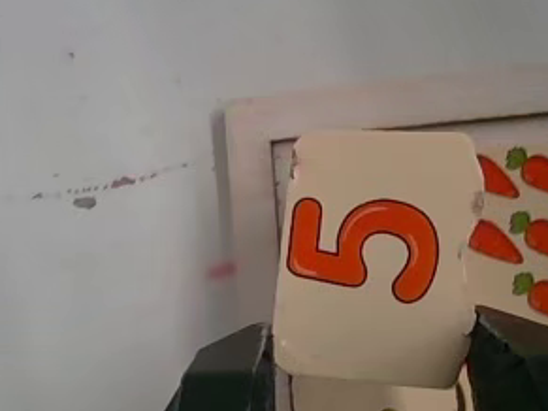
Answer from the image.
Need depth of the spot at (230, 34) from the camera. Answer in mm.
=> 140
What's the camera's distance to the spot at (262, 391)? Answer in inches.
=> 3.1
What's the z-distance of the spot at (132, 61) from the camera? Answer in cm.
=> 14.2
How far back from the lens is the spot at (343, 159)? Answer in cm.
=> 10.4
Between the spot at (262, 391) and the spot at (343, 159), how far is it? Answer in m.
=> 0.038
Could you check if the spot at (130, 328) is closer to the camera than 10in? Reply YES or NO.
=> YES.
